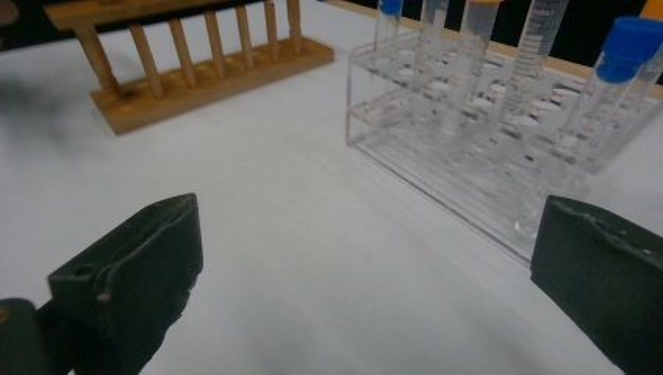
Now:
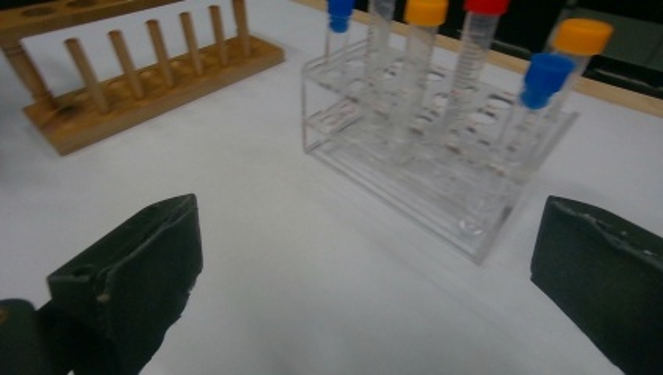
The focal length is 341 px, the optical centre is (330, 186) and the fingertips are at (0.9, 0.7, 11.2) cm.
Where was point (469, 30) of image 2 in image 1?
[534, 10]
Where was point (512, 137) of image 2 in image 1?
[583, 124]
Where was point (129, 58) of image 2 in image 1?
[186, 51]
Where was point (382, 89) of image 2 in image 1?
[433, 76]
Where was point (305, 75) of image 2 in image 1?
[352, 61]
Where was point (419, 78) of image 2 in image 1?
[475, 66]
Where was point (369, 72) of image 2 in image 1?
[420, 60]
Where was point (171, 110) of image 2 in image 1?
[221, 100]
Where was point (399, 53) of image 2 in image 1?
[453, 44]
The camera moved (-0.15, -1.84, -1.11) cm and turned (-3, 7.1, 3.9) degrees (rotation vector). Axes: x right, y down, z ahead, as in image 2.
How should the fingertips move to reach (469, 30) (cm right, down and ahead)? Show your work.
In image 1: (534, 10)
Lens distortion: small
Without the rotation = (534, 10) rotated by (3, -7.1, -3.9) degrees = (473, -13)
Shift in y = -13 - 30 = -43 px
Pixels from centre = -13 - 186 = -199 px
Depth = (focal length * move down - pixels from centre * move ahead) / shift = (341 * (-1.84) - (-199) * (-1.11)) / (-43) = (-627.44 - 220.89) / (-43) = -848.33 / (-43) = 19.7 cm
Right of the camera = (x - centre x) * depth / focal length = (469 - 330) * 19.7 / 341 = 8.0 cm
Down from the camera = (y - centre y) * depth / focal length = (30 - 186) * 19.7 / 341 = -9.0 cm
Offset = (right, down, depth) - fingertips = (8.0, -9.0, 19.7) - (0.9, 0.7, 11.2) = (7.1, -9.7, 8.5) cm
If I closed now, would that point be between the fingertips? no
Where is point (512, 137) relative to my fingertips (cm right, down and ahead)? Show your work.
In image 1: (583, 124)
Lens distortion: small
Without the rotation = (583, 124) rotated by (3, -7.1, -3.9) degrees = (520, 96)
Shift in y = 96 - 137 = -41 px
Pixels from centre = 96 - 186 = -90 px
Depth = (focal length * move down - pixels from centre * move ahead) / shift = (341 * (-1.84) - (-90) * (-1.11)) / (-41) = (-627.44 - 99.9) / (-41) = -727.34 / (-41) = 17.7 cm
Right of the camera = (x - centre x) * depth / focal length = (512 - 330) * 17.7 / 341 = 9.4 cm
Down from the camera = (y - centre y) * depth / focal length = (137 - 186) * 17.7 / 341 = -2.5 cm
Offset = (right, down, depth) - fingertips = (9.4, -2.5, 17.7) - (0.9, 0.7, 11.2) = (8.5, -3.2, 6.5) cm
If I closed now, would that point be between the fingertips? no
